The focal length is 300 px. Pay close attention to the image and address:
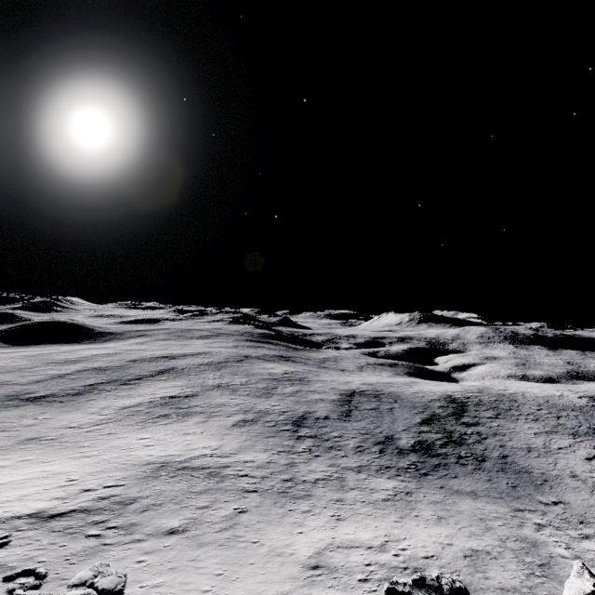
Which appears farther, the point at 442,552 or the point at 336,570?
the point at 442,552

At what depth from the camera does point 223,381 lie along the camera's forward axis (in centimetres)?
6144

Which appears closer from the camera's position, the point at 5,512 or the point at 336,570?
the point at 336,570

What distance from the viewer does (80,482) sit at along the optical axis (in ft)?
71.1

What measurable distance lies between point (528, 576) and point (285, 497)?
14.8 metres

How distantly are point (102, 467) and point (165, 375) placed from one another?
4395cm

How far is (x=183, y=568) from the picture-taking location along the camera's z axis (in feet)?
45.5

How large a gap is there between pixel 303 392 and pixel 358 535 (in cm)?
3667

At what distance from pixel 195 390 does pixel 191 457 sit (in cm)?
2977

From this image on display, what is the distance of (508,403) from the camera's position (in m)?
54.6

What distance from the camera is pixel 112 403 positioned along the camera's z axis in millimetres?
48531

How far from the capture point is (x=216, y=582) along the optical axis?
13148mm

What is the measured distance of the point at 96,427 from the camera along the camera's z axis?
3856 cm

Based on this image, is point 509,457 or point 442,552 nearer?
point 442,552

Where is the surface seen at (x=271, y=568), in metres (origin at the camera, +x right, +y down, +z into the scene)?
(-1.29, 13.22, 14.51)

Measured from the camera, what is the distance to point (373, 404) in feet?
165

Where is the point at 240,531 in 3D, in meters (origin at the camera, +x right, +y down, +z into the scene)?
(-3.34, 13.67, 17.39)

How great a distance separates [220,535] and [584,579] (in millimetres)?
17962

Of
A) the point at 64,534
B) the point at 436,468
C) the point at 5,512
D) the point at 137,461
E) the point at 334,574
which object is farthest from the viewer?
the point at 436,468

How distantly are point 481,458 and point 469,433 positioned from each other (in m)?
7.13

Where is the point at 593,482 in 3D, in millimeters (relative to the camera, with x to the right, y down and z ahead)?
(30637, 19190, 30781)

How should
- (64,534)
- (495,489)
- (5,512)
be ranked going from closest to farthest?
(64,534), (5,512), (495,489)

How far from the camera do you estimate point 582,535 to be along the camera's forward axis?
22844 millimetres
